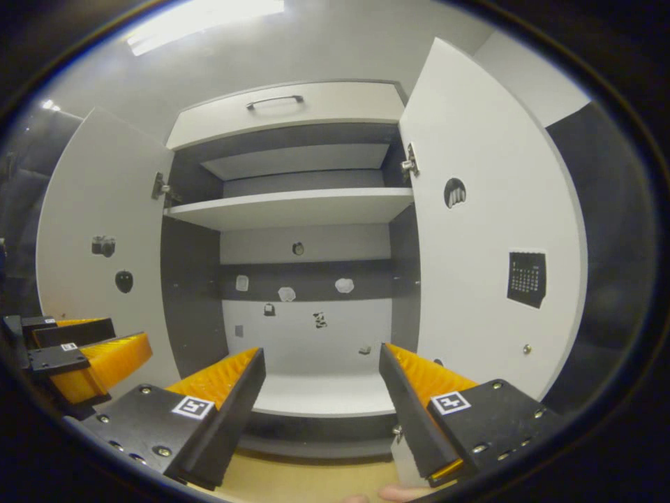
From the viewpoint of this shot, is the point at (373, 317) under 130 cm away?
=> Yes
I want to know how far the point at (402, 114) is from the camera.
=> 35.6 cm
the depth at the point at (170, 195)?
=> 38.1 cm
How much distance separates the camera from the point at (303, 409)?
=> 35.6 cm
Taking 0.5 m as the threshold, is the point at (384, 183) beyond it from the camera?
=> Yes
